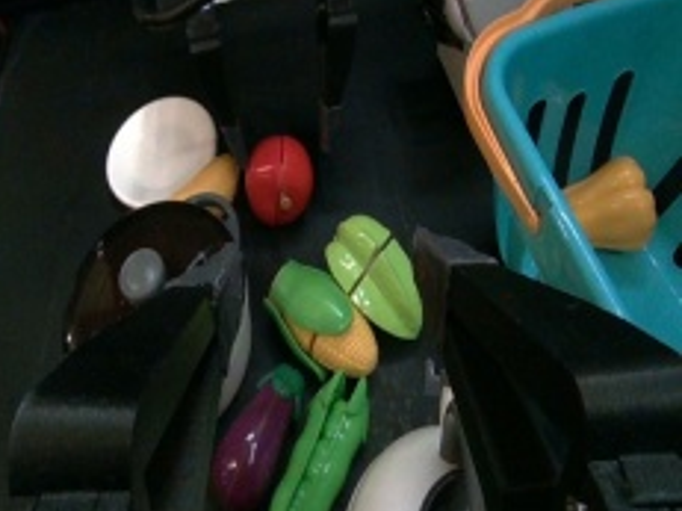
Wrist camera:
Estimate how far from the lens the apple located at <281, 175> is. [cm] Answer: 35.6 cm
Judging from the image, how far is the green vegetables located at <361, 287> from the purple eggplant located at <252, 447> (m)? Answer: 0.103 m
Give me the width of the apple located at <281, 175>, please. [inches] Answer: 2.1 in
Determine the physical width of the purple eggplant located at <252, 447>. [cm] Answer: 3.2 cm
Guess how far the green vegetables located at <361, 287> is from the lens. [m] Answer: 0.313 m
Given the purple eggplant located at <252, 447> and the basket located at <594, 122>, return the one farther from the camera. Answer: the basket
